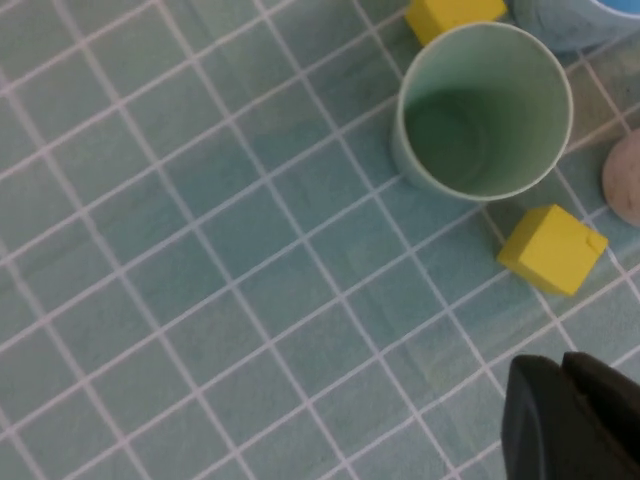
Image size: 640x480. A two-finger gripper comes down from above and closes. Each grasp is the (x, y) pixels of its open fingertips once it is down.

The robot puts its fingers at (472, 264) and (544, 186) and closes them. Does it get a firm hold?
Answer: No

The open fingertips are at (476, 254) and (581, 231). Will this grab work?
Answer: No

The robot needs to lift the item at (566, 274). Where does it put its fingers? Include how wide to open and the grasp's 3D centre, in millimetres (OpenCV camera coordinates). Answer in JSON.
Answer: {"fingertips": [[499, 308], [576, 191]], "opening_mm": 79, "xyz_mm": [121, 2, 342]}

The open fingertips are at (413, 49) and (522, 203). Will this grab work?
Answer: Yes

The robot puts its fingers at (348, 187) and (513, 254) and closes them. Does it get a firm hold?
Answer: No

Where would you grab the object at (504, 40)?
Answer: [[406, 53], [532, 195]]

